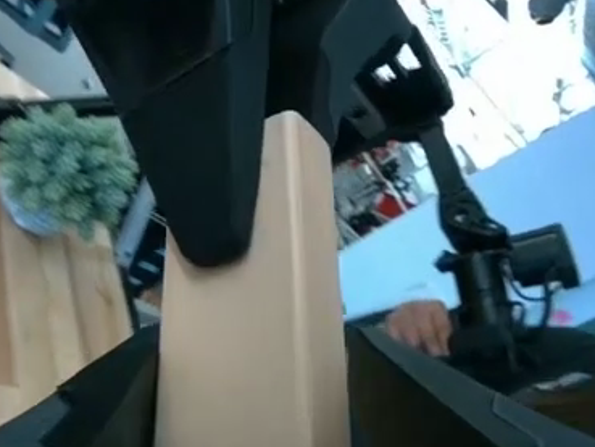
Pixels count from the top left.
Query: Find: distance between gripper tips and the plain light-wood bar at pixel (250, 338).
A: 11 mm
B: 24 mm
C: 5 mm
D: 3 mm
Result: B
